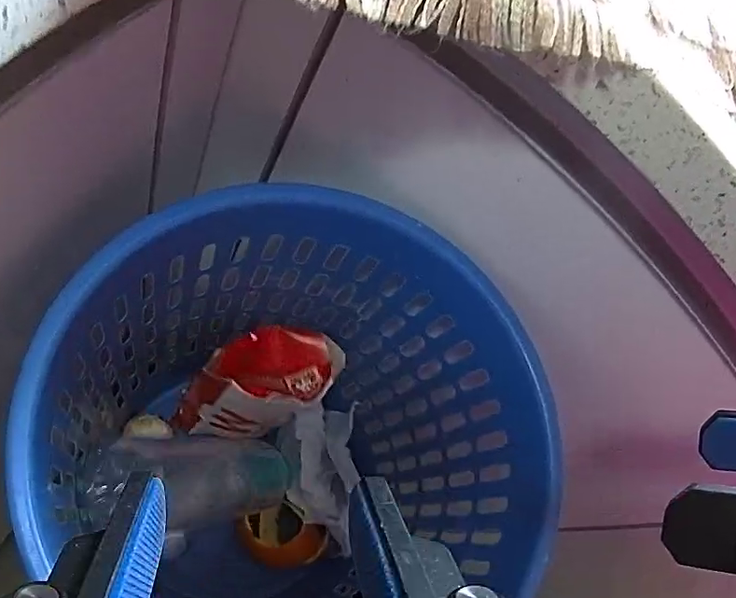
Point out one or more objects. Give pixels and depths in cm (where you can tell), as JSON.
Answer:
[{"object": "red snack bag", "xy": [265, 375]}, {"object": "blue mesh basket", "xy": [530, 430]}, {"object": "orange peel", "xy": [284, 546], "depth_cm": 42.3}, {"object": "clear plastic bottle", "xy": [196, 480]}]

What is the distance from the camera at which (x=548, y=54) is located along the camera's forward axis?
17.1 cm

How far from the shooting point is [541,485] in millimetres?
278

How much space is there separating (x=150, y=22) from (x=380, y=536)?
0.654 ft

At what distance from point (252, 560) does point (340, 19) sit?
0.390 meters

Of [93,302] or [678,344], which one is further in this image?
[678,344]

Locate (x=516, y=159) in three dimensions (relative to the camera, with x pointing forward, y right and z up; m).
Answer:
(0.246, 0.067, 0.062)

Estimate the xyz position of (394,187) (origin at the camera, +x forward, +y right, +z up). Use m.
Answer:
(0.300, 0.015, 0.058)

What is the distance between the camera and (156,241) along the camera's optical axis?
0.799 ft

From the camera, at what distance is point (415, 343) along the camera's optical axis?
347 millimetres

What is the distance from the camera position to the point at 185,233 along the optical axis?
10.10 inches

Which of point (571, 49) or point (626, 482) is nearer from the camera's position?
point (571, 49)

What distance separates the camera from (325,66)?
10.29 inches

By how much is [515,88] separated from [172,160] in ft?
0.646

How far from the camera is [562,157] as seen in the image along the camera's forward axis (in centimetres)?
23.2

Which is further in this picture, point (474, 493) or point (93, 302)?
point (474, 493)

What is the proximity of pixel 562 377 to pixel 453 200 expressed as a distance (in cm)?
12.6

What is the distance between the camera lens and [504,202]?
0.268 metres
